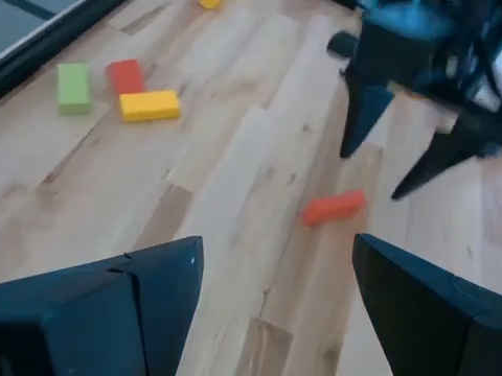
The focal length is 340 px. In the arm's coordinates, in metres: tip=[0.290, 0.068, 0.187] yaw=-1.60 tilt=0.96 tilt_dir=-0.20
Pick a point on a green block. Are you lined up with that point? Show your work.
Green block: pixel (73, 93)
Going straight down, the gripper lands at: (205, 350)
Error right in the image ≈ -0.156 m
Error up in the image ≈ 0.236 m
Image right, in the arm's axes = (cos(yaw), sin(yaw)) = (cos(-1.60), sin(-1.60)) = (-0.029, -1.000)
Image up, in the arm's axes = (-sin(yaw), cos(yaw)) = (1.000, -0.029)
Move = error right * image right + error up * image up = -0.156 * (-0.029, -1.000) + 0.236 * (1.000, -0.029) = (0.241, 0.149) m
New position = tip + move = (0.290, 0.068) + (0.241, 0.149) = (0.531, 0.217) m
Distance to move = sqrt(0.241^2 + 0.149^2) = 0.283 m
Lined up (within 0.02 m)? 0.283 >= 0.02, so no
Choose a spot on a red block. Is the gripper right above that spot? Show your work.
Red block: pixel (124, 72)
Going straight down, the gripper lands at: (205, 350)
Error right in the image ≈ -0.112 m
Error up in the image ≈ 0.276 m
Image right, in the arm's axes = (cos(yaw), sin(yaw)) = (cos(-1.60), sin(-1.60)) = (-0.029, -1.000)
Image up, in the arm's axes = (-sin(yaw), cos(yaw)) = (1.000, -0.029)
Move = error right * image right + error up * image up = -0.112 * (-0.029, -1.000) + 0.276 * (1.000, -0.029) = (0.279, 0.104) m
New position = tip + move = (0.290, 0.068) + (0.279, 0.104) = (0.569, 0.172) m
Distance to move = sqrt(0.279^2 + 0.104^2) = 0.298 m
Lined up (within 0.02 m)? 0.298 >= 0.02, so no
